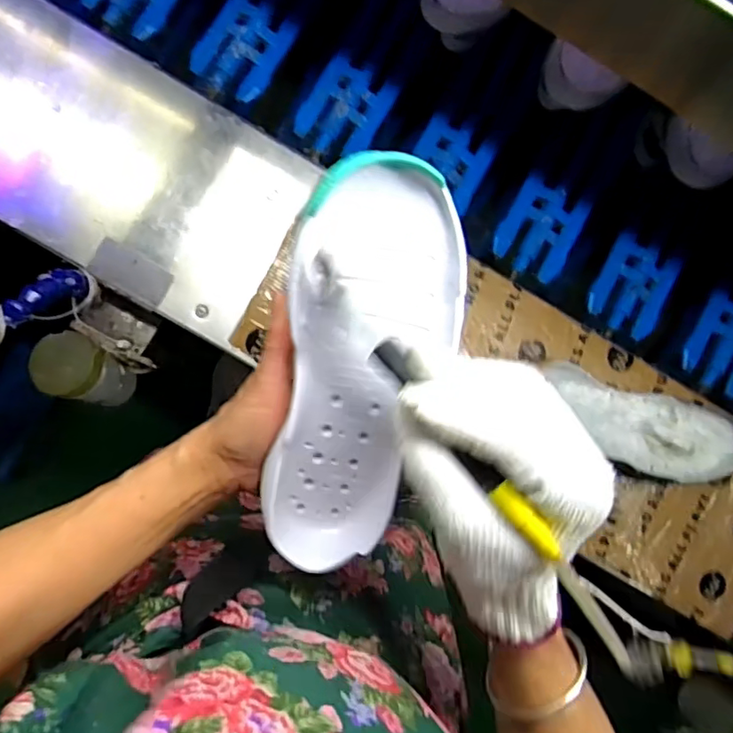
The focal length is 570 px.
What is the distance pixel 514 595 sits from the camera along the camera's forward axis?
0.277 metres

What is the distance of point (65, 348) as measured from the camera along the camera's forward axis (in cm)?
63.2

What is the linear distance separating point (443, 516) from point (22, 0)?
0.719 m

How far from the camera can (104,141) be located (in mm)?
623

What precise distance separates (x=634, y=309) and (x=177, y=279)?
1.842ft

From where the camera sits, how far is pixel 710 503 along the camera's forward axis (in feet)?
2.270

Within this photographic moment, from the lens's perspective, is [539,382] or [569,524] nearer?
[569,524]

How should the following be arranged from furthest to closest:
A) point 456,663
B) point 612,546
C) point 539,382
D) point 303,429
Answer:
point 612,546 > point 456,663 > point 303,429 > point 539,382

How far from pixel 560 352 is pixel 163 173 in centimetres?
50.1

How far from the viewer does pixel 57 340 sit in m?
0.635

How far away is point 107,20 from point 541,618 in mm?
757

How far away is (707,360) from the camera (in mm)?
755

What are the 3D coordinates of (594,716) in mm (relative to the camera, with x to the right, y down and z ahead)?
(126, 194, 323)

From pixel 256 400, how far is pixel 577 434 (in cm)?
17.2

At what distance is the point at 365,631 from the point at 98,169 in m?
0.545

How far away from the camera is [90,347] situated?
2.084 feet

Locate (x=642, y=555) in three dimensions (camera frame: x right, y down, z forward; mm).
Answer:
(325, 222, 683)

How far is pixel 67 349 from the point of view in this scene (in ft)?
2.070

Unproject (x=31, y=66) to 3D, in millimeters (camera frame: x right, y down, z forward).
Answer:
(-369, -330, 619)

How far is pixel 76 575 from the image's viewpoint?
327 millimetres

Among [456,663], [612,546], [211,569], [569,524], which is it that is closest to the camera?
[569,524]

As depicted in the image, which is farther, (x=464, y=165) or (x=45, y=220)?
(x=464, y=165)
